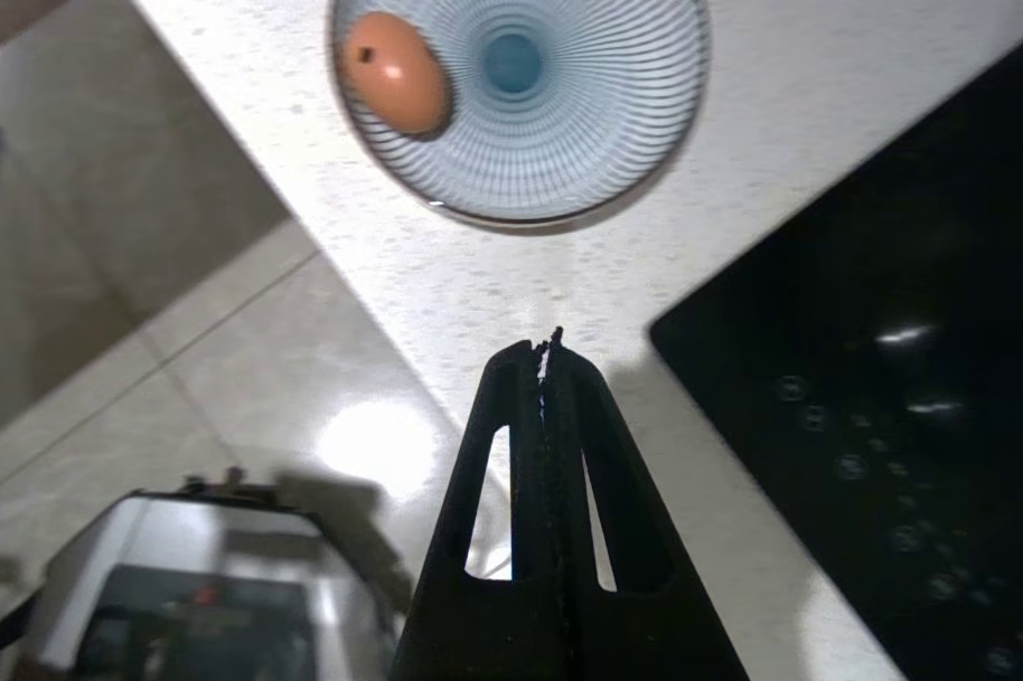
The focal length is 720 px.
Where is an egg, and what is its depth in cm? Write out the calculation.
Pixel: (388, 63)
Edges: (363, 102), (429, 49)
Apparent size = √((429 - 363)² + (102 - 49)²) = 85 px
Real size ≈ 3.8 cm
Depth = focal length · real size / apparent size = 720 · 3.8 / 85 = 32.2 cm
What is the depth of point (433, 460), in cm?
120.8
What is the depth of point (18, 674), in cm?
92.6
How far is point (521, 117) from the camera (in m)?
0.36
